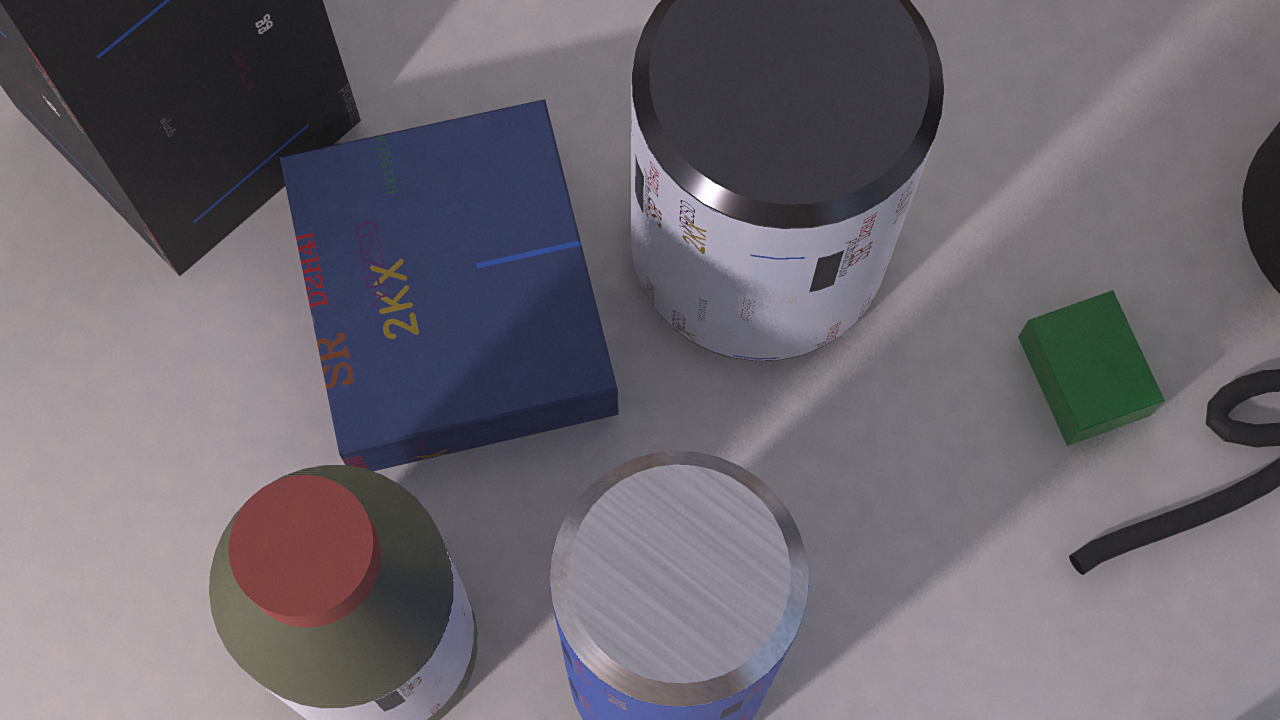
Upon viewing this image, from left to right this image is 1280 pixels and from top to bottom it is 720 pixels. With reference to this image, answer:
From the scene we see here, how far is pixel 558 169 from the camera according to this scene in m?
0.528

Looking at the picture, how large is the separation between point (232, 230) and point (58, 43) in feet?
0.450

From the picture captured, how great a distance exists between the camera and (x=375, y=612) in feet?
1.341

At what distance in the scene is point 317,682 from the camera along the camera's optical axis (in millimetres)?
416

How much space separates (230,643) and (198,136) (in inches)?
5.60

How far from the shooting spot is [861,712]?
50.8 centimetres

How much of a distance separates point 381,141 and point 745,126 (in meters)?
0.133

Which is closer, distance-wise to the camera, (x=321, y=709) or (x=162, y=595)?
(x=321, y=709)

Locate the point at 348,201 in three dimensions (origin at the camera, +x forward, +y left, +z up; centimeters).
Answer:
(52.4, 8.1, 4.4)

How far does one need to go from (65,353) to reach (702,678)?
0.247m

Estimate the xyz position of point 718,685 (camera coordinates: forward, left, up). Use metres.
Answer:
(0.378, -0.016, -0.065)

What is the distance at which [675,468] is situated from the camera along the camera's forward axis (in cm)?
39.0

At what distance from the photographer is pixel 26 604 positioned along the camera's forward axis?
1.691 feet

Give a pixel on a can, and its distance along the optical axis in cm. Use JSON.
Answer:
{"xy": [776, 163], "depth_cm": 43.7}

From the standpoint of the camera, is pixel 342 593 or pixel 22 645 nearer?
pixel 342 593

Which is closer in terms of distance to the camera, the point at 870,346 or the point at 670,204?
the point at 670,204

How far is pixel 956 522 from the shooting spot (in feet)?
1.718

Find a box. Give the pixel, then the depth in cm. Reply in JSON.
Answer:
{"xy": [448, 287], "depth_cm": 51.7}

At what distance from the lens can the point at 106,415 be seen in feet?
1.744
